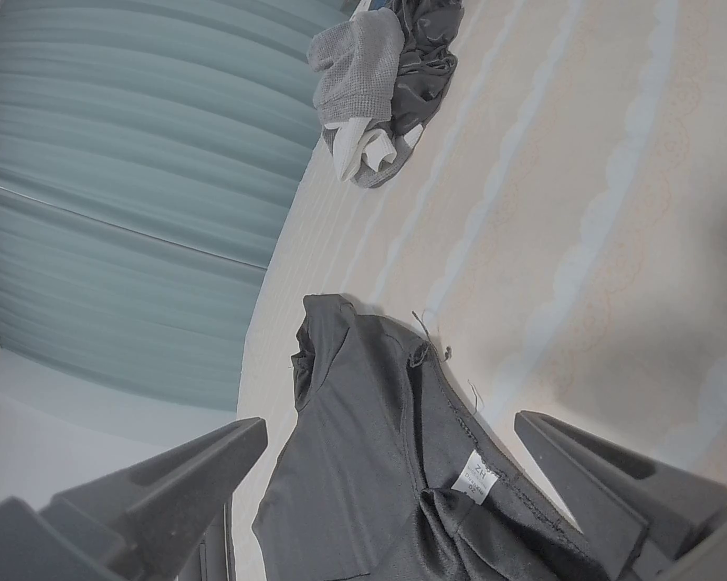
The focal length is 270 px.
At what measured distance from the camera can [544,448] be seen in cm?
6.5

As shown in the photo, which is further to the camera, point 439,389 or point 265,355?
point 265,355

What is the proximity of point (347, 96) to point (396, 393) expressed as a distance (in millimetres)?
272

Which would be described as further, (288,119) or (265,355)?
(288,119)

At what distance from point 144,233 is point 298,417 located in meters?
1.655

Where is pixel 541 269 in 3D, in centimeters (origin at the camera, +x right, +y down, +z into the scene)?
(8.8, -1.0, 11.8)

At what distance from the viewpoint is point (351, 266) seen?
0.335 m

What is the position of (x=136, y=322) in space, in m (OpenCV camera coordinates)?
(-1.641, 0.238, 1.641)

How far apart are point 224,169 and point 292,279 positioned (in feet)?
3.569

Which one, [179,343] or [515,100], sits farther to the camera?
[179,343]

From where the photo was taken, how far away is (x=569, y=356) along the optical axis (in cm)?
9.6

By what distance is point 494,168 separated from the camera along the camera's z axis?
0.161 m

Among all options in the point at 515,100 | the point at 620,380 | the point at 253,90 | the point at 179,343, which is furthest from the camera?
the point at 179,343

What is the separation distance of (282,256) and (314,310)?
2.064ft

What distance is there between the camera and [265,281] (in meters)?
1.262

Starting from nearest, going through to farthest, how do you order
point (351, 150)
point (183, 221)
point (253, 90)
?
1. point (351, 150)
2. point (253, 90)
3. point (183, 221)

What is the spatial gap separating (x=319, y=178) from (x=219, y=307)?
1420mm

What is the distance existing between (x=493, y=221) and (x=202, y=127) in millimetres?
1581

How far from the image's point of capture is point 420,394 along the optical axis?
170 mm

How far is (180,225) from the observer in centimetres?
140.2

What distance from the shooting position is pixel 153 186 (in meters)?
1.238

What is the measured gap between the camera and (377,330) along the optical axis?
22.0 centimetres

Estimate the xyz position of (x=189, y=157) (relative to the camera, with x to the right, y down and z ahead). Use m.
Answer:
(-0.941, -0.700, 1.224)
